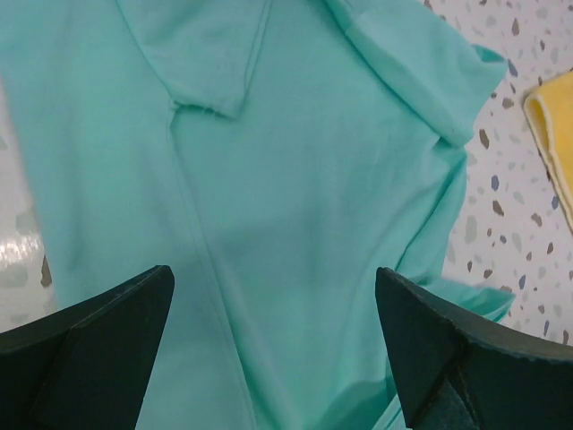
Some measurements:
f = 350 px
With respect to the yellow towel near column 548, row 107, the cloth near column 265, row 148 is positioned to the left in the frame.
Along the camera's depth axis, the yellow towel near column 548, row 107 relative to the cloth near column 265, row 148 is farther.
